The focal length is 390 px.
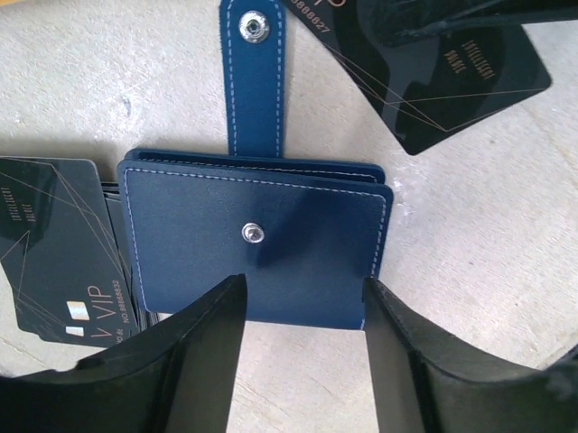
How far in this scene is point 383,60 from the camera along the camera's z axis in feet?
0.437

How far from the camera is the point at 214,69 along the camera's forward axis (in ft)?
0.472

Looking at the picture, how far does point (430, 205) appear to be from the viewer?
0.159m

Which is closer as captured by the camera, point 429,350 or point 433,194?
point 429,350

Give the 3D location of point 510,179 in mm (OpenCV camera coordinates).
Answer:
(90, -15, 149)

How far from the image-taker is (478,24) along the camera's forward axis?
0.097 m

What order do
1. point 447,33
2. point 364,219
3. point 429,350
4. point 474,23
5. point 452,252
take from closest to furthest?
point 429,350 → point 474,23 → point 447,33 → point 364,219 → point 452,252

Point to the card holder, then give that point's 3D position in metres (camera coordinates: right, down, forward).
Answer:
(251,238), at (-0.015, 0.009, 0.157)

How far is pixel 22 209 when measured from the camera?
16.7 cm

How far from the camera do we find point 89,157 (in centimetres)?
16.6

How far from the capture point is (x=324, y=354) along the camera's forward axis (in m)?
0.204

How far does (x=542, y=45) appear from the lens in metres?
0.127

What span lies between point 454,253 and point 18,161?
0.182 metres

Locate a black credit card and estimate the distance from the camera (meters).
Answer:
(44,248), 0.175 meters

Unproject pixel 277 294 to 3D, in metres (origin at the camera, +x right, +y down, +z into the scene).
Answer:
(-0.005, 0.034, 0.169)

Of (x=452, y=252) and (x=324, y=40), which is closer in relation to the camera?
(x=324, y=40)

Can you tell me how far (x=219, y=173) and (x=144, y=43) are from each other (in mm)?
53

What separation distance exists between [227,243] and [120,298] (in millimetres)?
64

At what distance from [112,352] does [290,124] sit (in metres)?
0.100
